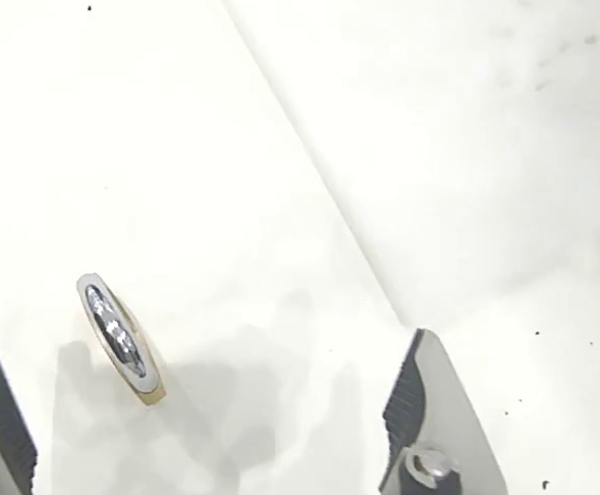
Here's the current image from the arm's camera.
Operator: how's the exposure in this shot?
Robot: very bright, a bit washed out
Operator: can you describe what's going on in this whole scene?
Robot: a gripper's two jaws come in from the bottom of the view, over a pale surface with a diagonal line across it. between them, toward the left, sits a narrow oval object with a shiny silver middle, a light rim and a yellowish edge. there are soft grey shadows around it and a few dark specks on the surface.
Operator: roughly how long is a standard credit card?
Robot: about 8.5 cm
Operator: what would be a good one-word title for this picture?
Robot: gripper
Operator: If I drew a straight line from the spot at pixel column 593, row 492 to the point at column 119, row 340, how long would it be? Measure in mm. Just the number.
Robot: 202
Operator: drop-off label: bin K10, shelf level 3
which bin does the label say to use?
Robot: the label says bin K10.
